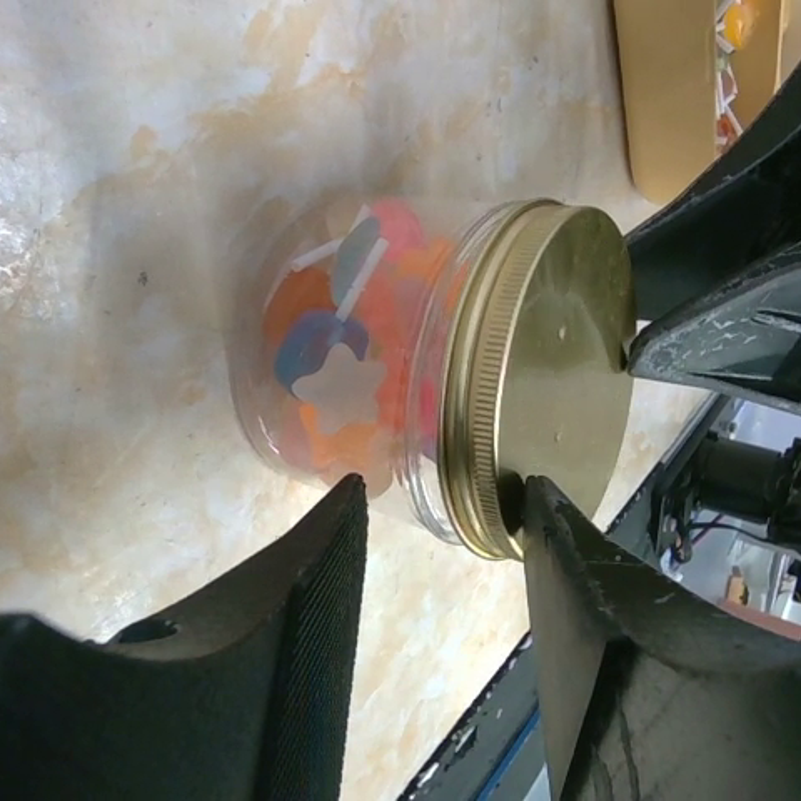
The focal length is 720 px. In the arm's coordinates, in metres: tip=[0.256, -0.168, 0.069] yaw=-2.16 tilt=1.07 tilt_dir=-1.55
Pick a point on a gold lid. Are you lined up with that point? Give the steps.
Gold lid: at (553, 351)
Where the gripper would land, going straight down: (445, 494)
Error right in the picture: about 0.026 m
Error up in the picture: about 0.026 m
Picture right, in the arm's axes = (cos(yaw), sin(yaw)) = (cos(-2.16), sin(-2.16)) = (-0.556, -0.831)
Picture up, in the arm's axes = (-sin(yaw), cos(yaw)) = (0.831, -0.556)
Move = error right * picture right + error up * picture up = 0.026 * (-0.556, -0.831) + 0.026 * (0.831, -0.556) = (0.007, -0.036) m
New position = tip + move = (0.256, -0.168) + (0.007, -0.036) = (0.263, -0.204) m
Length of the move = sqrt(0.007^2 + (-0.036)^2) = 0.037 m
Lined up (within 0.02 m)? 0.037 >= 0.02, so no
